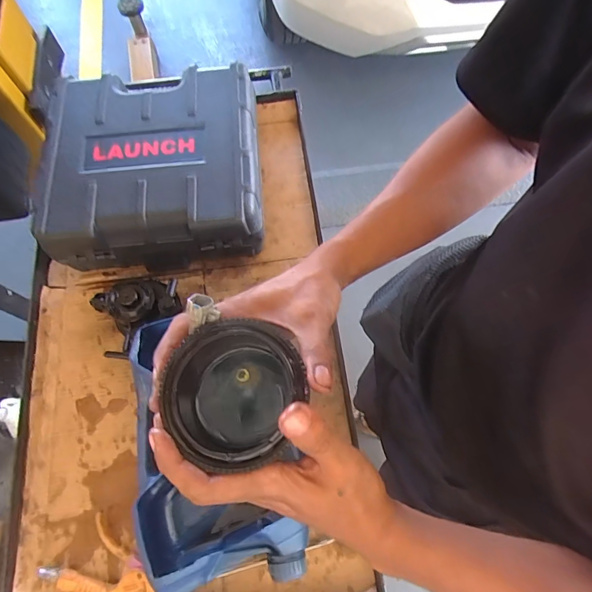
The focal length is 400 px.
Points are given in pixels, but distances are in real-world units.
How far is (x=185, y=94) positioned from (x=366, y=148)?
4.444ft

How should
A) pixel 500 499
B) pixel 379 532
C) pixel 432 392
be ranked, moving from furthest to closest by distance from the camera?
pixel 432 392
pixel 500 499
pixel 379 532

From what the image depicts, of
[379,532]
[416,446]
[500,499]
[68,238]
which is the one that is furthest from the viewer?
[68,238]

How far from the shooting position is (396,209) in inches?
14.90

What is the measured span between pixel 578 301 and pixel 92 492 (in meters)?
0.607

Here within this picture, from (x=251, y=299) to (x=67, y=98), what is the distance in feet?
1.703

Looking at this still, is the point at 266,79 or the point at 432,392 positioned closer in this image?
the point at 432,392

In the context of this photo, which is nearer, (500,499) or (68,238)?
(500,499)

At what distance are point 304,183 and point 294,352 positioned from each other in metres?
0.501

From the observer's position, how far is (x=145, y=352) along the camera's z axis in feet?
1.691

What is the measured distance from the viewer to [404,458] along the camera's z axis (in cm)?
48.2

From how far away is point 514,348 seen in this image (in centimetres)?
28.1

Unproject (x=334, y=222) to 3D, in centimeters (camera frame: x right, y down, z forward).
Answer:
(15.3, -29.3, 160.9)

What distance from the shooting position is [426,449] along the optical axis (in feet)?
1.410

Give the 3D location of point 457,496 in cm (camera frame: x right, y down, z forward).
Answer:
(16.1, 20.0, 40.2)

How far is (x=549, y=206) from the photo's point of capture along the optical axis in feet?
0.771

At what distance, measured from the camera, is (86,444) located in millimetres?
582

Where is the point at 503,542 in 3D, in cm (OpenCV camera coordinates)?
(15.0, 17.8, 29.1)

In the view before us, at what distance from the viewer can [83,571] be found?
527 millimetres

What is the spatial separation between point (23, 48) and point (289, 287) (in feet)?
3.539

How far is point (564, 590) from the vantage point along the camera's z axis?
0.261 m

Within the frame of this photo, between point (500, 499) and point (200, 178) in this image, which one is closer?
point (500, 499)

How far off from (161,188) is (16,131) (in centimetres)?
59.1
